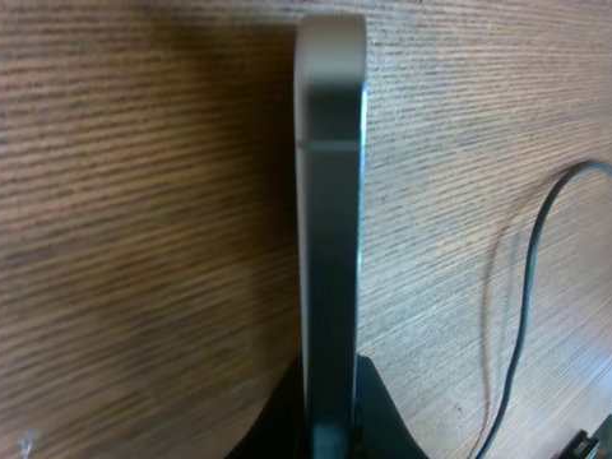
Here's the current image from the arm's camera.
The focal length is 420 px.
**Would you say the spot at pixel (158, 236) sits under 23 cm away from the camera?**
Yep

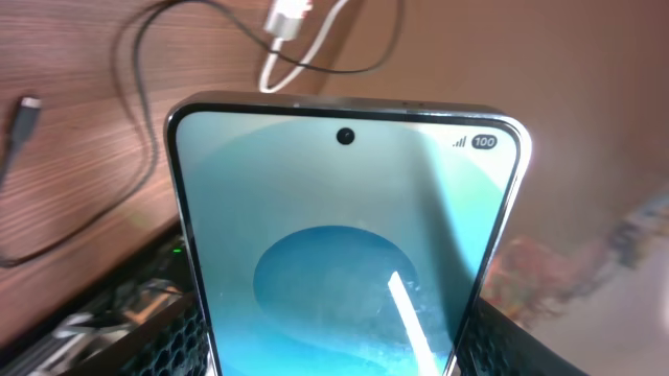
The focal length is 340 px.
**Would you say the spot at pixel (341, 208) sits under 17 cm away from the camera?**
Yep

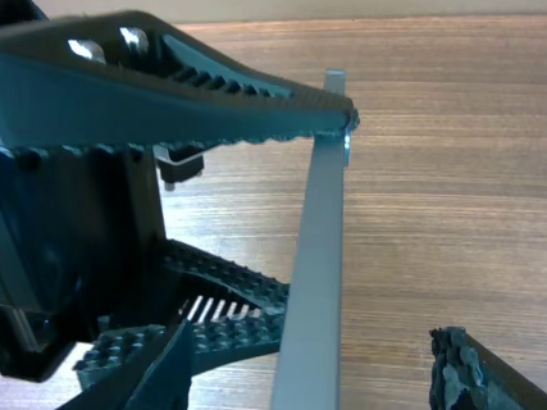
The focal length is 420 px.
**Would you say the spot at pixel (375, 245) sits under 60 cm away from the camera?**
Yep

